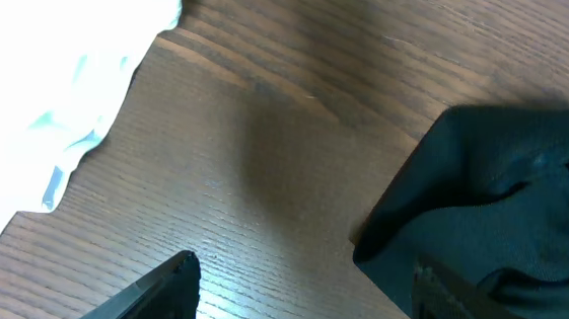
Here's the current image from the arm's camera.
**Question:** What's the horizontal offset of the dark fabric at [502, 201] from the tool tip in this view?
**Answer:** Right by 13.0 centimetres

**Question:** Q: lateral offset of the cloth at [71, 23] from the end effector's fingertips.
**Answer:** Left by 12.2 centimetres

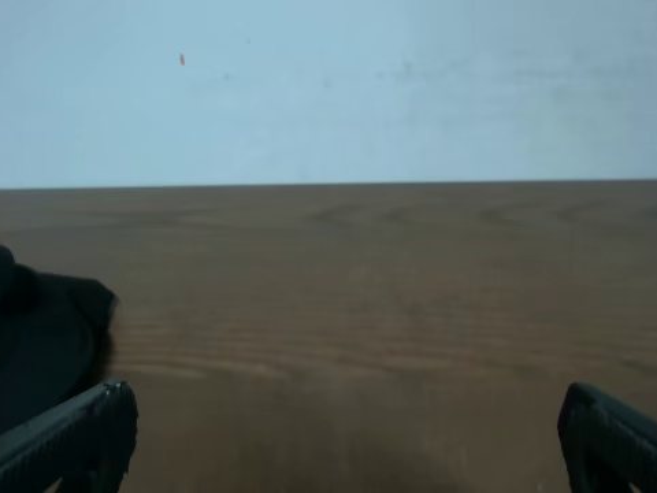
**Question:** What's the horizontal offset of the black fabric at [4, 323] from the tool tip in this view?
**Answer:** Left by 23.8 centimetres

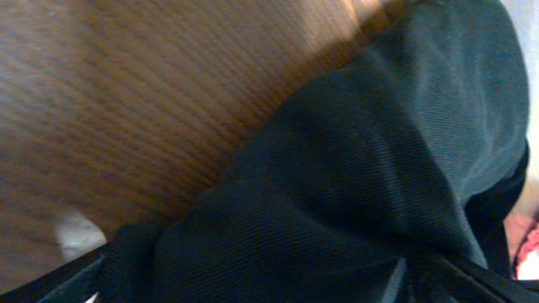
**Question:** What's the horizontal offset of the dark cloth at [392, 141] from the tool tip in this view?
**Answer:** Right by 3.9 centimetres

